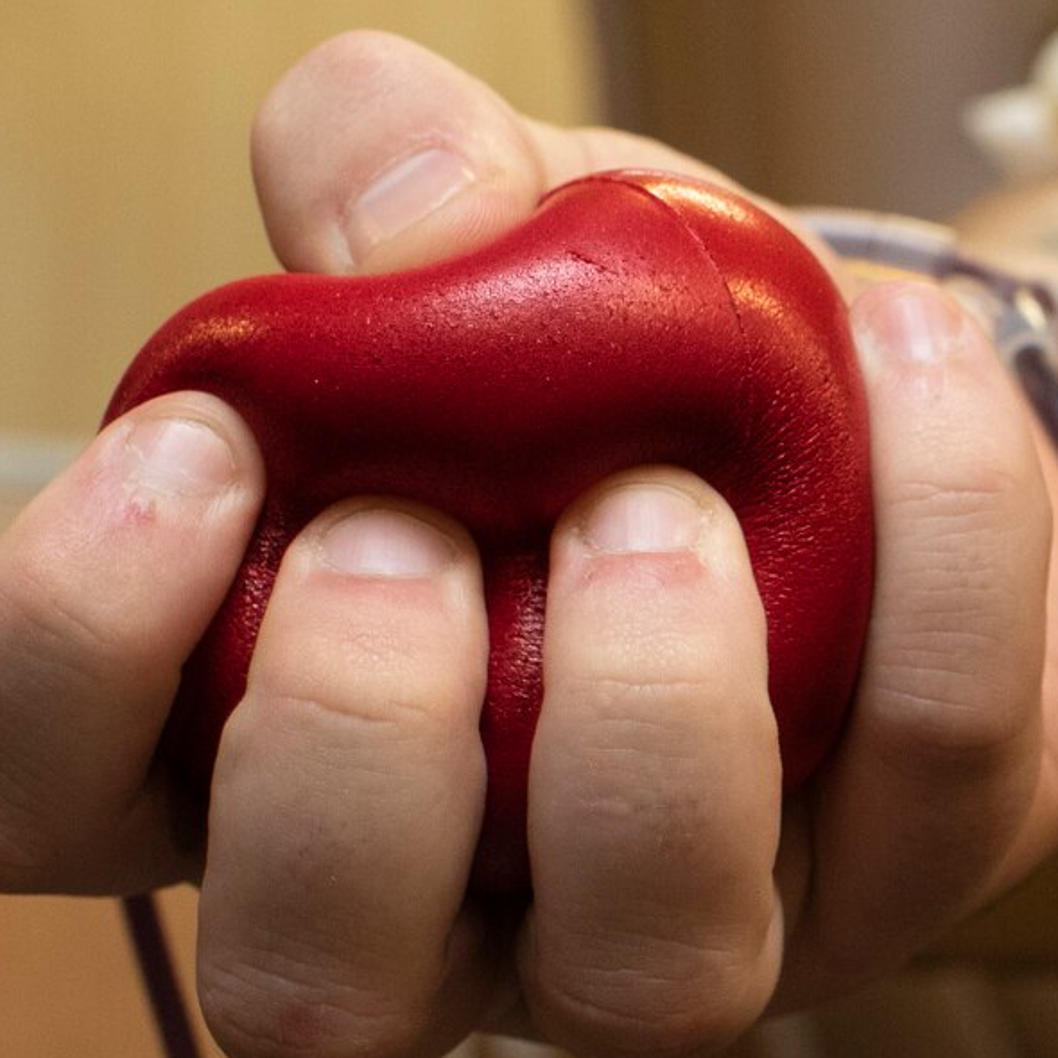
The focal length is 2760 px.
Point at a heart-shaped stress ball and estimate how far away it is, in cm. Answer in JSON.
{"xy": [553, 425], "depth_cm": 22.6}
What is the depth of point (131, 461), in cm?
22.5
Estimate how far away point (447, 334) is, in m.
0.224
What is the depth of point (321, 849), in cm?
22.2
